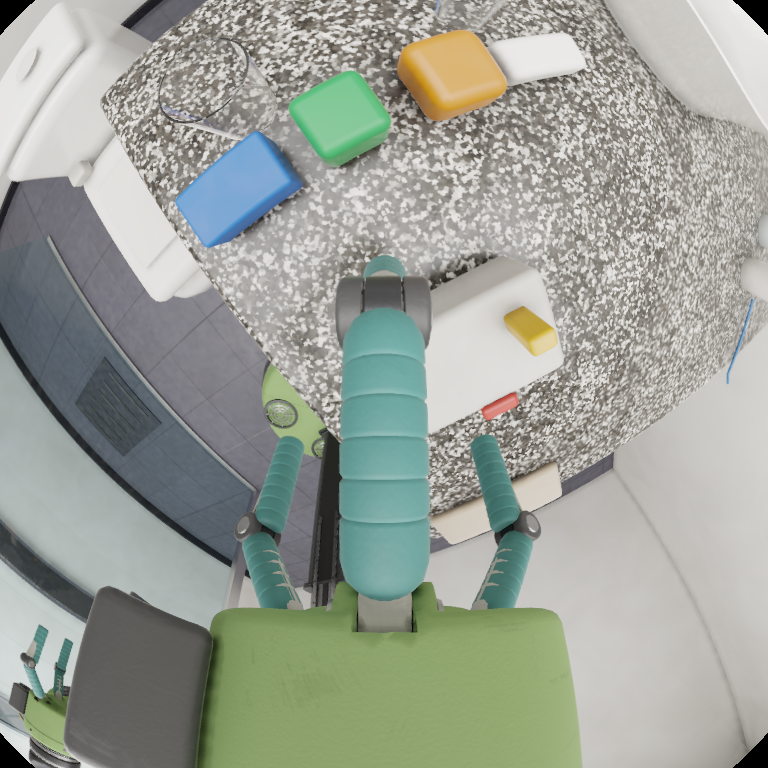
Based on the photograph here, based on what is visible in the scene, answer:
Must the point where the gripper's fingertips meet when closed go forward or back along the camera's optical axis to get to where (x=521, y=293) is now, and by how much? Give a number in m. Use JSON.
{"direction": "forward", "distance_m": 0.083}

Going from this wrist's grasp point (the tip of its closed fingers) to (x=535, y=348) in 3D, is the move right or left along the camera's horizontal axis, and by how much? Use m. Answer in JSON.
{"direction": "right", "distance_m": 0.099}

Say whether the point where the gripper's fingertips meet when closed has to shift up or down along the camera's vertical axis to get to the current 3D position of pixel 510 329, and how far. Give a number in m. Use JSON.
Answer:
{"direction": "up", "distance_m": 0.049}

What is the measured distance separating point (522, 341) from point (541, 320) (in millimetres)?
20

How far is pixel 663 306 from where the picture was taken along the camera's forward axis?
11.80 inches

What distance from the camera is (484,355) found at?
242 millimetres

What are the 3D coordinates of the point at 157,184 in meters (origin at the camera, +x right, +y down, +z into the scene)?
(-0.222, -0.196, 0.205)

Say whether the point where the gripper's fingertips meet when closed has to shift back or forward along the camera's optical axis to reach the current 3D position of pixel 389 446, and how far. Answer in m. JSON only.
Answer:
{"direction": "back", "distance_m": 0.091}

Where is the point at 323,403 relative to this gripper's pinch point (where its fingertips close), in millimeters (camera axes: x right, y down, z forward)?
(-69, 14, 215)

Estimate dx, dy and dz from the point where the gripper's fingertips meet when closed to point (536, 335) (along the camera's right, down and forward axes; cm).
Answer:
(9.9, -4.0, 5.4)

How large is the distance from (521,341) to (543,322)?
21 millimetres

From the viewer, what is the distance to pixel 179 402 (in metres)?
1.37

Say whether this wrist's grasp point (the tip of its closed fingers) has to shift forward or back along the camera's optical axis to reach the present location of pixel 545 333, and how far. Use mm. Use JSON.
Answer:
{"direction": "forward", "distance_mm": 52}

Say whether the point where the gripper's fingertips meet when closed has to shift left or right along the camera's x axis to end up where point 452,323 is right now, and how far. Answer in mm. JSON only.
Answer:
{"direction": "right", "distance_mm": 50}

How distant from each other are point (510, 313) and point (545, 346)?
0.04 metres

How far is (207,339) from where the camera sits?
1.21 m

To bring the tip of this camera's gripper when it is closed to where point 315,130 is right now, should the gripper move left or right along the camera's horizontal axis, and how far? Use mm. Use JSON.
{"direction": "left", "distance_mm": 48}

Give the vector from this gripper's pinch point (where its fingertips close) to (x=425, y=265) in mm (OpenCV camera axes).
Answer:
(37, -118, 142)

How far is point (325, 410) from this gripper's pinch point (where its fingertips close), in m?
0.23

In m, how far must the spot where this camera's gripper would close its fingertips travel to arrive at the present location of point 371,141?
0.20
